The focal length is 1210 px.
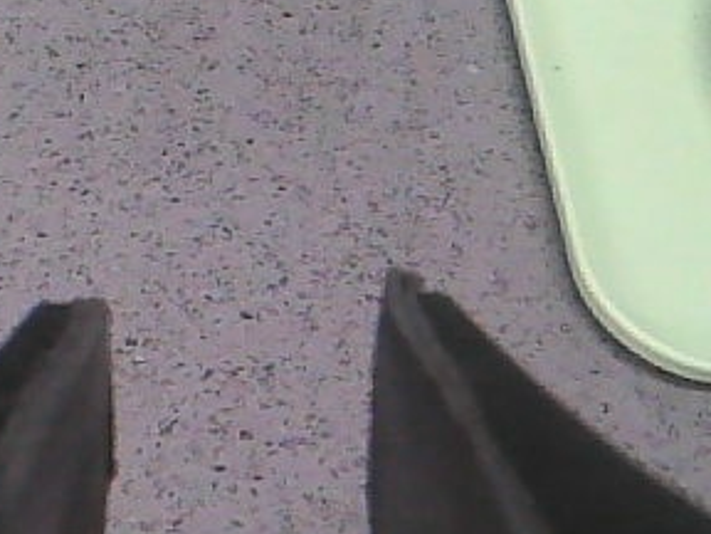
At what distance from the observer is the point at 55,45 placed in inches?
14.53

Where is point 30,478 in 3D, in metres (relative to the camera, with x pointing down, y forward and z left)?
(0.015, 0.088, 0.023)

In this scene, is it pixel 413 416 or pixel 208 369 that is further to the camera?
pixel 208 369

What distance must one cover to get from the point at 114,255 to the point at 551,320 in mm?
121

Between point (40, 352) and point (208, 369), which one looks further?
point (208, 369)

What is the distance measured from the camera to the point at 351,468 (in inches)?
12.15

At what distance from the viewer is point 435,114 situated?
0.382m

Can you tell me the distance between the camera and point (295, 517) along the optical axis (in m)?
0.299

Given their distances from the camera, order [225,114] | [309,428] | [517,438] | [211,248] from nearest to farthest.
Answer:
[517,438] → [309,428] → [211,248] → [225,114]

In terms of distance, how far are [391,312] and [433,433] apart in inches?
0.76

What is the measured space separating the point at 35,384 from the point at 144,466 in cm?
20.5

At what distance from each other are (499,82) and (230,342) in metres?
0.134

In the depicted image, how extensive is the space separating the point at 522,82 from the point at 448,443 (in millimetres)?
312

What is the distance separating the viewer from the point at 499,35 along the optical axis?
408 millimetres

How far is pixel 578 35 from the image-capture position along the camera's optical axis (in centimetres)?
41.2

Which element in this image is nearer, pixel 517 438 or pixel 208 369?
pixel 517 438

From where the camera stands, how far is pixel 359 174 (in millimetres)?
363

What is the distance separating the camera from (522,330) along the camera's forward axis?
0.341 m

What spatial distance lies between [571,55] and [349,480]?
17.3 cm

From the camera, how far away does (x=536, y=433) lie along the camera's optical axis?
0.092 m

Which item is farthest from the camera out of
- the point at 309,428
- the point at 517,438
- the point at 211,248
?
the point at 211,248

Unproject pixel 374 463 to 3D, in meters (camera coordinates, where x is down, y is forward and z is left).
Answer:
(0.019, 0.123, -0.002)

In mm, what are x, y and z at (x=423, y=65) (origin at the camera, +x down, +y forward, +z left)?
(-65, 393, -22)
